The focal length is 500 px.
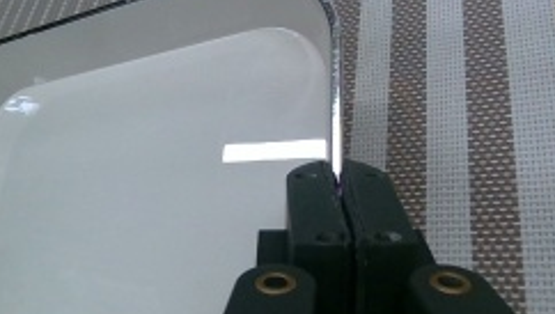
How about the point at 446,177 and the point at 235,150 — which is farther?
the point at 235,150

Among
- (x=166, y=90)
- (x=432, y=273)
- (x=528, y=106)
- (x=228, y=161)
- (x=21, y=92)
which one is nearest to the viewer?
(x=432, y=273)

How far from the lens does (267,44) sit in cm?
17.3

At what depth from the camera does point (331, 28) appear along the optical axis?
12.4 centimetres

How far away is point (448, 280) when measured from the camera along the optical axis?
0.229 feet

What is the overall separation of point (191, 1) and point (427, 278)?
13.3 centimetres

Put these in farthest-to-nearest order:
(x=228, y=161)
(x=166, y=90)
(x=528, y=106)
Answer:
(x=166, y=90), (x=228, y=161), (x=528, y=106)

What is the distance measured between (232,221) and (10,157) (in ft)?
0.36

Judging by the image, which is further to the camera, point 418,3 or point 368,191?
point 418,3

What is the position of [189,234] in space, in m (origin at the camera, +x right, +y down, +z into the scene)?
(-0.027, 0.024, 0.155)

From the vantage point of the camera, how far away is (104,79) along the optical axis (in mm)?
199

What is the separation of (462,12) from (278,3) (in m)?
0.06

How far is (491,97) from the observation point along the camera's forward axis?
137 millimetres

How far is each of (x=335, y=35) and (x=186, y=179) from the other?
7.4cm

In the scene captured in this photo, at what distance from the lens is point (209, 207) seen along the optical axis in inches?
6.16

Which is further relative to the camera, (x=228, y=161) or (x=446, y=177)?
(x=228, y=161)

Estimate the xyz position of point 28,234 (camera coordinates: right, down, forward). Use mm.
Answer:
(-90, 28, 183)

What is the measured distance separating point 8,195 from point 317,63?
13.0 centimetres

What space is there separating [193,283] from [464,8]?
11.8 cm

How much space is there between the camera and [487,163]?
129mm

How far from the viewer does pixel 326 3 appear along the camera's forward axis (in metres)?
0.13

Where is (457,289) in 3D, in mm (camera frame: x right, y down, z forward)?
(25, 18, 67)

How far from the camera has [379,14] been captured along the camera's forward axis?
0.17 m
